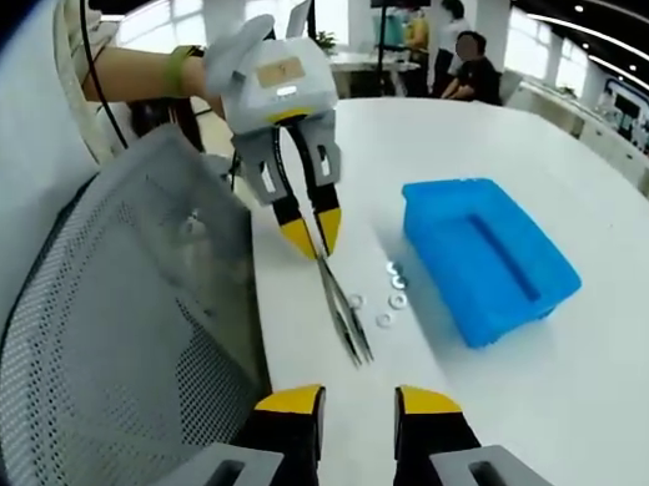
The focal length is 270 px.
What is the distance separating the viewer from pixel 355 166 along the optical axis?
39.2 centimetres

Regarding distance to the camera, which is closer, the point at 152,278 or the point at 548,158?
the point at 152,278

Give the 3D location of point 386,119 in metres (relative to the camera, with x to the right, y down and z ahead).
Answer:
(0.137, -0.294, 0.561)

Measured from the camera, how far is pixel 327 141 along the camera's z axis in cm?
20.8

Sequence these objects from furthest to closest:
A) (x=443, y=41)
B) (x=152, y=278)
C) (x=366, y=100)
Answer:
(x=443, y=41) → (x=366, y=100) → (x=152, y=278)

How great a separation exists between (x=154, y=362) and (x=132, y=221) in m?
0.124

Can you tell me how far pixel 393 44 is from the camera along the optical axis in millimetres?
1370

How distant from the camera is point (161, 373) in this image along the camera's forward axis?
161 millimetres

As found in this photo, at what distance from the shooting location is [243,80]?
5.22 inches

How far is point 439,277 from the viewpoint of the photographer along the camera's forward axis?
0.701 feet

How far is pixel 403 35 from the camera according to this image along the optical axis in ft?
4.306

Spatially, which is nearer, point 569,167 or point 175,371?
point 175,371

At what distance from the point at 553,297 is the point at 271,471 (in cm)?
21.5

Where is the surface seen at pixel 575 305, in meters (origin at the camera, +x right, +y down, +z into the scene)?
(0.271, 0.065, 0.184)

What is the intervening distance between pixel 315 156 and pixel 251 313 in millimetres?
172

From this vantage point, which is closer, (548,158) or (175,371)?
(175,371)

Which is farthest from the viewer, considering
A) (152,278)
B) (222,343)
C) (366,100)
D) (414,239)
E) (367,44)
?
(367,44)

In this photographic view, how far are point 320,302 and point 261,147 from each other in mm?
139

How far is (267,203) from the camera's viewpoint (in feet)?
0.714

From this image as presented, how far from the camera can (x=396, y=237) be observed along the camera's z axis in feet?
0.904

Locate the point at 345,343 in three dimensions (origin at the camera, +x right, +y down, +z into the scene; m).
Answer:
(0.015, 0.078, 0.196)

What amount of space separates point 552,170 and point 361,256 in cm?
50.8

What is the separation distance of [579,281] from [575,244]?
17.1 cm
